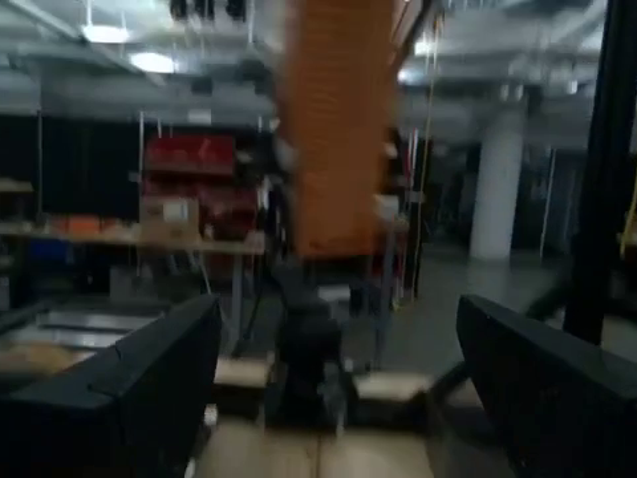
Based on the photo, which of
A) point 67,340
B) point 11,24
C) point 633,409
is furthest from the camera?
point 11,24

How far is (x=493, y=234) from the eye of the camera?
5154 mm

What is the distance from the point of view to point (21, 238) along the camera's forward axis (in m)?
2.91

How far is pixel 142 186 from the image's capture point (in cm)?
433.3

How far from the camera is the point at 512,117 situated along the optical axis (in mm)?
4914

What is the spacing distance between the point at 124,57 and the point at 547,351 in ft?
17.84

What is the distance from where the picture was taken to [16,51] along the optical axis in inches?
179.38

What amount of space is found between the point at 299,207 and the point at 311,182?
20 mm

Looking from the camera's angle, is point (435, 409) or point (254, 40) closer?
point (435, 409)

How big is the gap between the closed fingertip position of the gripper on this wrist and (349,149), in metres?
0.19

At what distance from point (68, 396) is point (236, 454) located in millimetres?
540

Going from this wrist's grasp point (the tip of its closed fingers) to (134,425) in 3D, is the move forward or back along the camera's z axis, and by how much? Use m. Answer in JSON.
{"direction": "back", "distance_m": 0.048}

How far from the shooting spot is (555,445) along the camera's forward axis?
0.07 metres

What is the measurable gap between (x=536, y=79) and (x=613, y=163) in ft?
16.30

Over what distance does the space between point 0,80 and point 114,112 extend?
1260 mm

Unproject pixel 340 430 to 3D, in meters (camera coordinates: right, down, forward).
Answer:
(0.030, 0.268, 0.597)

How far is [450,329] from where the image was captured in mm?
3660

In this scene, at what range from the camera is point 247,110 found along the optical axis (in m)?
4.83

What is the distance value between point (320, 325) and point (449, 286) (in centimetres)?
474.6

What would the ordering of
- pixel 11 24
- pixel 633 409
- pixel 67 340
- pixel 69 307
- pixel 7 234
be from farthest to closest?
pixel 11 24 → pixel 7 234 → pixel 69 307 → pixel 67 340 → pixel 633 409

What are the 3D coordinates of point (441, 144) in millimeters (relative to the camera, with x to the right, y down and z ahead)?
(1411, -1093, 4978)

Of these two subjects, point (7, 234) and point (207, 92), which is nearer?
point (7, 234)

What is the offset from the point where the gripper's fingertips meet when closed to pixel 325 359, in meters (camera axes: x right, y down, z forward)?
(0.002, 0.145, 0.478)

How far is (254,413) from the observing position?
0.61 m

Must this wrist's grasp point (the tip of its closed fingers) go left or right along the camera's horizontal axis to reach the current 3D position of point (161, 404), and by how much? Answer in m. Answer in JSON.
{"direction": "left", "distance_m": 0.034}

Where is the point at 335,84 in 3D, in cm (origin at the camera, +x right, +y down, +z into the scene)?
(1.0, -9.5, 26.5)

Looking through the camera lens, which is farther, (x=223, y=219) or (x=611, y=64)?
(x=223, y=219)
